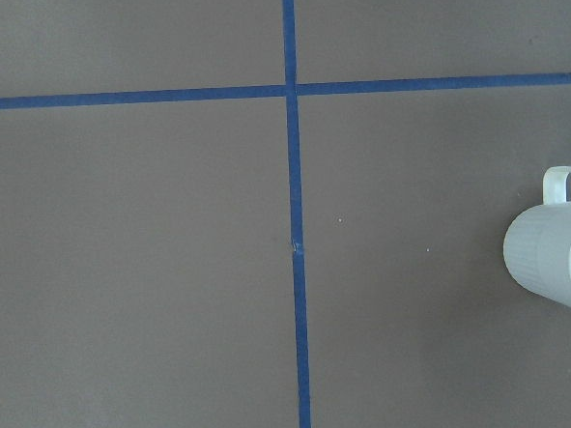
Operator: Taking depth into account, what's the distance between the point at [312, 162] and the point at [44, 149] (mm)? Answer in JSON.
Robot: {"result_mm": 231}
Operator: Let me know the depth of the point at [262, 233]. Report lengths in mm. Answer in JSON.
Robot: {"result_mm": 385}
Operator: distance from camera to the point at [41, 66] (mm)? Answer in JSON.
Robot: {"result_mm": 385}
